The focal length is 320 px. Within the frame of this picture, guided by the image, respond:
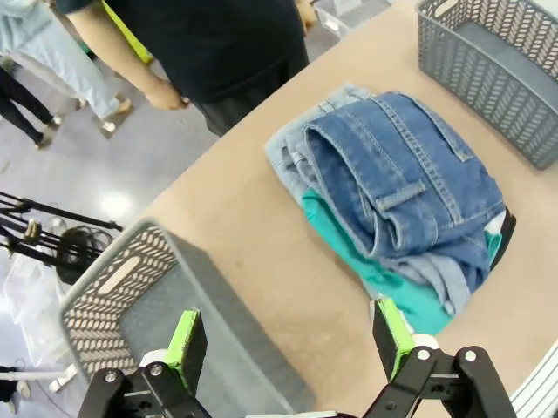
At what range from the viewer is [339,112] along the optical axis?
325 millimetres

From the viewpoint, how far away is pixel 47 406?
55.27 inches

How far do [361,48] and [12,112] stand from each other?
264.8cm

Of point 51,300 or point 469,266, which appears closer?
point 469,266

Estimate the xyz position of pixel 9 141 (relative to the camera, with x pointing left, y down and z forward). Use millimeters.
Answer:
(2957, -756, 2498)

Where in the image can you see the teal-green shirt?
[347,247]

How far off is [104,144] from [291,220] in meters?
1.96

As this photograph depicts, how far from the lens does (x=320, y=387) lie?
35.9cm

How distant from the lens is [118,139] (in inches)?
73.99

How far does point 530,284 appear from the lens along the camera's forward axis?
12.62 inches

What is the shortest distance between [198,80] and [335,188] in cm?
44.1

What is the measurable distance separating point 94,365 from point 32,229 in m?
0.88

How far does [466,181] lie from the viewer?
296 millimetres

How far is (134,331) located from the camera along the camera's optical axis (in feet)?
1.45

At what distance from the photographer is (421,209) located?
0.29 m

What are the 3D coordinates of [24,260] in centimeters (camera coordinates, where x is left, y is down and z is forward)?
(178.1, 35.8, 169.0)

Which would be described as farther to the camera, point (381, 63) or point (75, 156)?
point (75, 156)

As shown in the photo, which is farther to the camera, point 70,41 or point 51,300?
point 51,300
